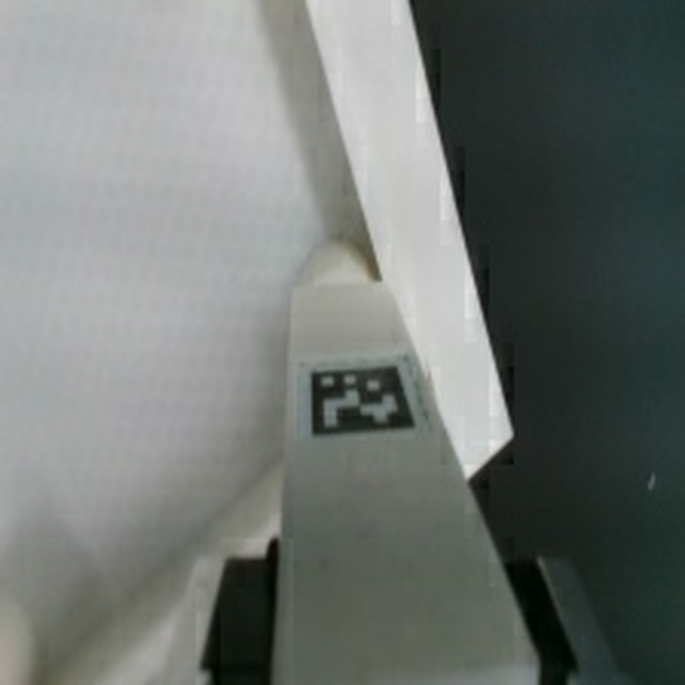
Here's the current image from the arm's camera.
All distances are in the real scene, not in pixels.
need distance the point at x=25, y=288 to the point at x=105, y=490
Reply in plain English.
From the point at x=25, y=288 to the point at x=105, y=490 it is 0.052m.

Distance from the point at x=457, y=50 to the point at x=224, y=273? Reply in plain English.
The vector from the point at x=224, y=273 to the point at x=457, y=50 has a length of 0.098m.

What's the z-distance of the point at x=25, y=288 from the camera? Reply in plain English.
Along the camera's viewing axis, the point at x=25, y=288 is 0.179m out.

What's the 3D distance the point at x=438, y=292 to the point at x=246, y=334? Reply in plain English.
In the real scene, the point at x=438, y=292 and the point at x=246, y=334 are separated by 0.075m, point to point.

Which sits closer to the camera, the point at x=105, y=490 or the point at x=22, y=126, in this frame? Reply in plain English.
In the depth comparison of the point at x=105, y=490 and the point at x=22, y=126, the closer one is the point at x=22, y=126.

